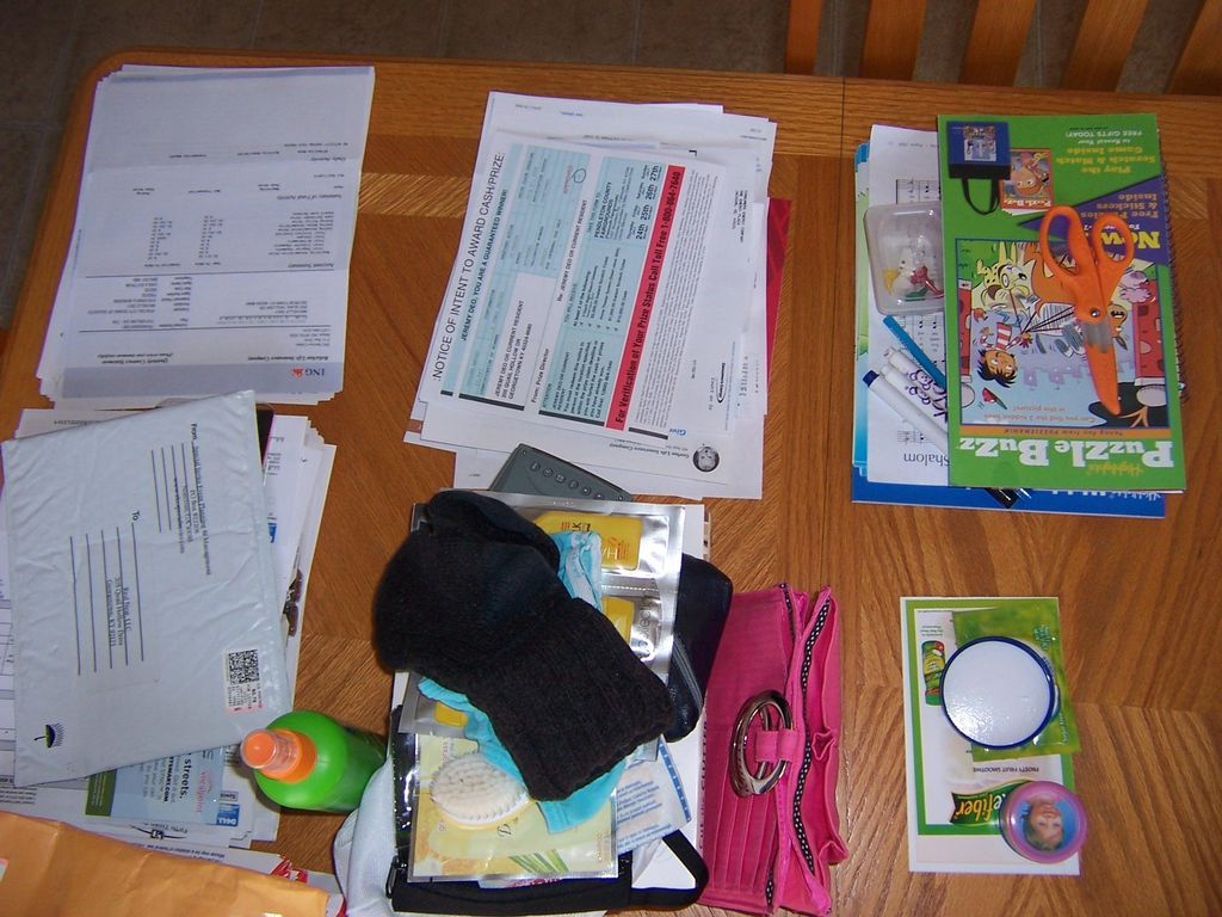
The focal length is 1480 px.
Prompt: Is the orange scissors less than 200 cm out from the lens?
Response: Yes.

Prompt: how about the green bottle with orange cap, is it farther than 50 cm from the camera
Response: Yes.

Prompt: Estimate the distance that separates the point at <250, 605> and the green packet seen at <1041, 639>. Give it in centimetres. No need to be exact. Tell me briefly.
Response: Roughly 55 cm.

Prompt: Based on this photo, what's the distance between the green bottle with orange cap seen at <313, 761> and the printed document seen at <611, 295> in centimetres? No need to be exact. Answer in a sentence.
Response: It comes to 41 cm.

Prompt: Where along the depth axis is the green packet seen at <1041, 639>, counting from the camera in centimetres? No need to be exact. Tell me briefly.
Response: 103 cm, roughly.

